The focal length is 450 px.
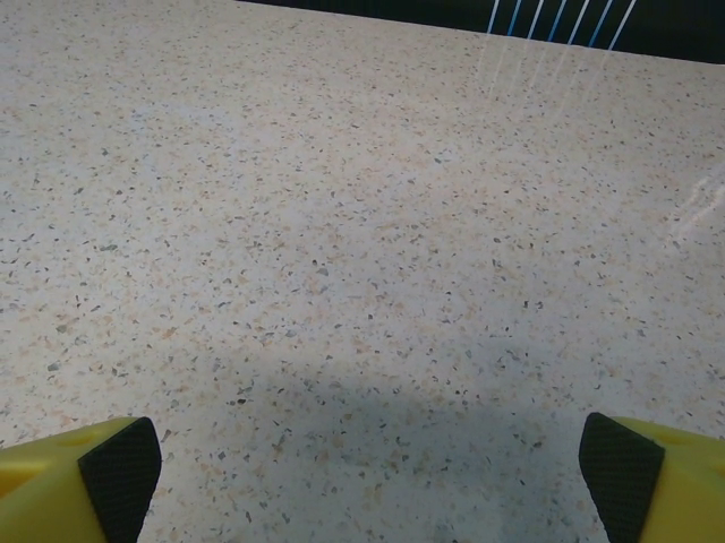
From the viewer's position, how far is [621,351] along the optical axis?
0.635 feet

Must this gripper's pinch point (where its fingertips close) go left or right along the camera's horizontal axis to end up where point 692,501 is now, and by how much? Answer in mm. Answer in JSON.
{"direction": "right", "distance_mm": 46}

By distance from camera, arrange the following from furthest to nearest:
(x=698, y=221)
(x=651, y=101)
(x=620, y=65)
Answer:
(x=620, y=65)
(x=651, y=101)
(x=698, y=221)

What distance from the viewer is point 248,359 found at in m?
0.178

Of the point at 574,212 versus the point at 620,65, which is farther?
the point at 620,65

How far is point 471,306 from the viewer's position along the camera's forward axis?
0.664 ft

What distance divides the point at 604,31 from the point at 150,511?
482mm

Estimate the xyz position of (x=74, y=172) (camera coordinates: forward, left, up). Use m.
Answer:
(0.236, 0.156, 0.056)

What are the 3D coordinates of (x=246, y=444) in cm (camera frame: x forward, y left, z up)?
(15.8, 4.2, -6.0)

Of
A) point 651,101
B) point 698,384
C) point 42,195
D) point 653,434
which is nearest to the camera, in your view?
point 653,434

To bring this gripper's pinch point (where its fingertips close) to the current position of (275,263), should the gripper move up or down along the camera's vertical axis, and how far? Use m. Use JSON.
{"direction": "up", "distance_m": 0.041}

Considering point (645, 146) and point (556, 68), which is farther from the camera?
point (556, 68)

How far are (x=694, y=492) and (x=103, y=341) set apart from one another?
192 mm

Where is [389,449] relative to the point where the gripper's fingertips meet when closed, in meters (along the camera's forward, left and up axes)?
(0.068, -0.008, -0.029)

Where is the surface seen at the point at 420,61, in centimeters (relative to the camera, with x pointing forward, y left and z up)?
(33.8, -4.3, 16.4)

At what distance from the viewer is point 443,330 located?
0.634ft

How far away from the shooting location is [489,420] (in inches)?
6.70

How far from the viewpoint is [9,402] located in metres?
0.160

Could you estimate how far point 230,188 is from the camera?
0.238m

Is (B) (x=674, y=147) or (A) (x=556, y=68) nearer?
(B) (x=674, y=147)

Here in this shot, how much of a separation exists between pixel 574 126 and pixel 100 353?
308mm

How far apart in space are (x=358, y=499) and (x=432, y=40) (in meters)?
0.348

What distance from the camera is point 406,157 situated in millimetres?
264

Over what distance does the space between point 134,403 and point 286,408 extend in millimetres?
56

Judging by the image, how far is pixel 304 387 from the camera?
0.173 m

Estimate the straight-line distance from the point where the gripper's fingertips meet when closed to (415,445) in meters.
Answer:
0.077

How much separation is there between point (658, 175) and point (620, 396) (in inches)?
6.50
